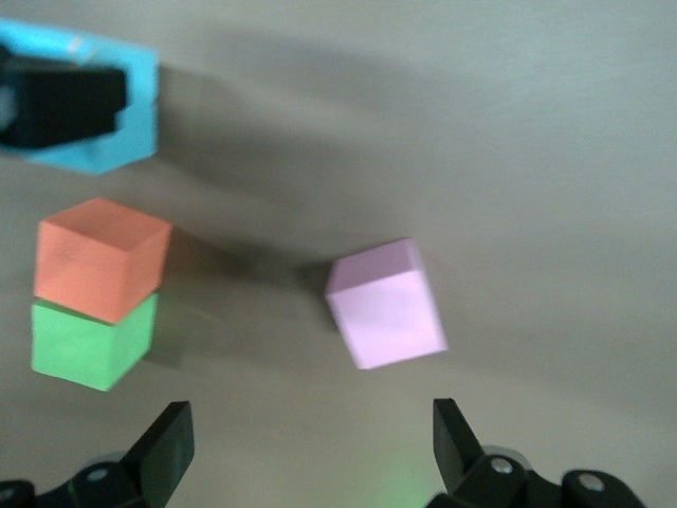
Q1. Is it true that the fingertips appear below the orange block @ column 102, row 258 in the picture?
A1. yes

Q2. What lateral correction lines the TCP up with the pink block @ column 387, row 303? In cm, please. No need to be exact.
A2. right: 4 centimeters

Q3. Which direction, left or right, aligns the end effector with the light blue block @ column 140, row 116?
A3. left

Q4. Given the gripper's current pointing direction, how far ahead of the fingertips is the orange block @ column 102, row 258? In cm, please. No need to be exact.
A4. 10 centimeters

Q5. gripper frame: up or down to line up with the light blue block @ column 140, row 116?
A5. up

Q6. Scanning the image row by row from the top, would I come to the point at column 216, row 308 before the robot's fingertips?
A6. yes

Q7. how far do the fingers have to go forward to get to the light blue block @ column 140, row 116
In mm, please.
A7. 119 millimeters

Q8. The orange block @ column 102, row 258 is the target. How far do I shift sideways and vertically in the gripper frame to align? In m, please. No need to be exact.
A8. left: 0.14 meters and up: 0.05 meters

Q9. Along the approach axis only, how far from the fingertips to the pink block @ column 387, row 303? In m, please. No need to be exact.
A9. 0.10 meters

